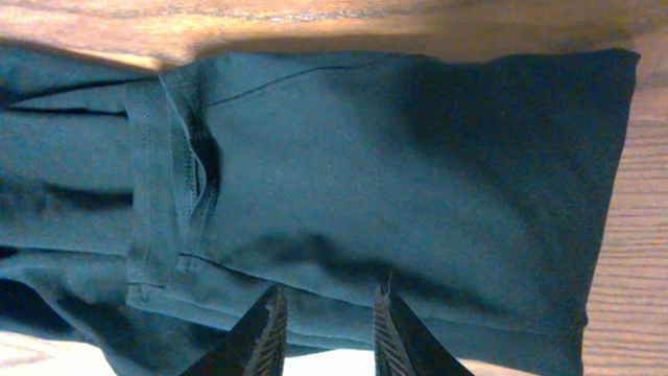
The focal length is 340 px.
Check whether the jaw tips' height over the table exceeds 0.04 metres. yes
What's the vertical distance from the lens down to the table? 0.179 metres
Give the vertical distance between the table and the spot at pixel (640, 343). 0.000 metres
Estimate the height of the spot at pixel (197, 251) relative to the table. 0.020 metres
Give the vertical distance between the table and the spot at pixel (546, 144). 0.017 metres
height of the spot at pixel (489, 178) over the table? 0.021 metres
